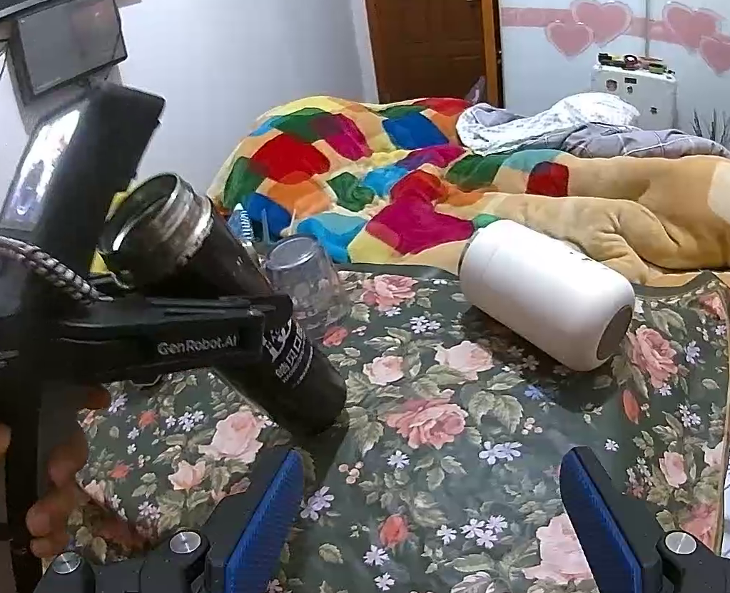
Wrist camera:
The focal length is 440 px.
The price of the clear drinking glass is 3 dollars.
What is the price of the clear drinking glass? The clear drinking glass costs 3 dollars.
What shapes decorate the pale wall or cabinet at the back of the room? Pink hearts
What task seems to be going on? Handling a bottle with grippers
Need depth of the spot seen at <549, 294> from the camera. It's roughly 30.0 cm from the lens.
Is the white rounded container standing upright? No, it is lying on its side.
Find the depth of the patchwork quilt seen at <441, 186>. The camera is 80.1 cm from the patchwork quilt seen at <441, 186>.
